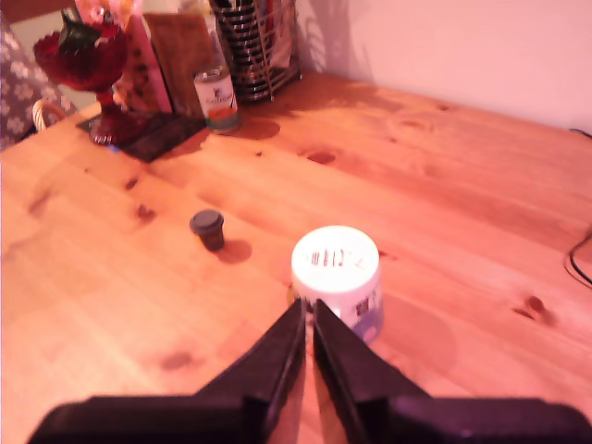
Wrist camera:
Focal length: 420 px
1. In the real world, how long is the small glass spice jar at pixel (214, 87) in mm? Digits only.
95
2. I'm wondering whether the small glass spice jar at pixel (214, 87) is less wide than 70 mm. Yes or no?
yes
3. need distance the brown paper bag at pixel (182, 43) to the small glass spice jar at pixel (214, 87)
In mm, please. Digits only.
90
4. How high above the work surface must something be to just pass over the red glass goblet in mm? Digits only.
150
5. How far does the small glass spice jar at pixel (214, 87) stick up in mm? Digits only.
88
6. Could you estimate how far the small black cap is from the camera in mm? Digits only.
446
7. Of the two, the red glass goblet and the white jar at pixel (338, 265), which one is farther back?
red glass goblet
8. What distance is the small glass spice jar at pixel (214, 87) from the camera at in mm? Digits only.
596
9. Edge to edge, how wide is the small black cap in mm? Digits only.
36
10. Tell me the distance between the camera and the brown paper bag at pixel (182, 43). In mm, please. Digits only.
618
